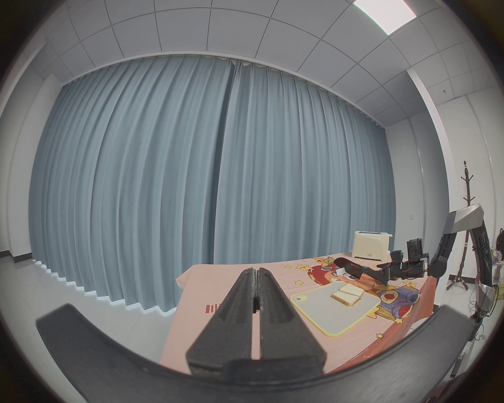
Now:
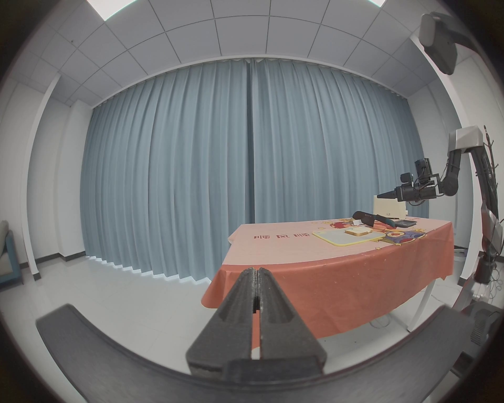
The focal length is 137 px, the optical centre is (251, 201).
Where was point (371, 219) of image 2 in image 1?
[357, 270]
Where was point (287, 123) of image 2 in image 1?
[263, 137]
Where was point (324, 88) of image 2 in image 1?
[308, 106]
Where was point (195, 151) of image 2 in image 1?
[151, 154]
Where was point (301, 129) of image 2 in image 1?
[278, 146]
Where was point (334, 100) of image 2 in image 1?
[317, 121]
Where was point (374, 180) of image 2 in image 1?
[347, 209]
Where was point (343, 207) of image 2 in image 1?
[314, 236]
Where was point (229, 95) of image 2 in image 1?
[203, 94]
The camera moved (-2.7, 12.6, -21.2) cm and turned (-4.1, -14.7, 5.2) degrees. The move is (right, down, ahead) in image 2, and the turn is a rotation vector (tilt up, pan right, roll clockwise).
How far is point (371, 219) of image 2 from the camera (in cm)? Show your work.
In image 1: (357, 270)
Lens distortion: too large to triangulate
Estimated depth ~ 54.3 cm
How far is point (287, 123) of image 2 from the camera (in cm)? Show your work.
In image 1: (263, 137)
Lens distortion: too large to triangulate
Estimated depth ~ 134.1 cm
